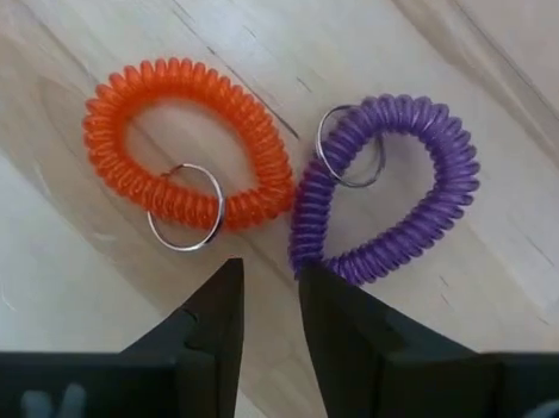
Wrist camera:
- Which horizontal and vertical shift centers the end effector on the orange spring keychain at 180,144? (in millimeters) Count right and down as positive.
= -26, -33
- Project the fingertip-to-orange spring keychain at 180,144 vector onto the approach axis: how long is it? (in millimeters)
= 14
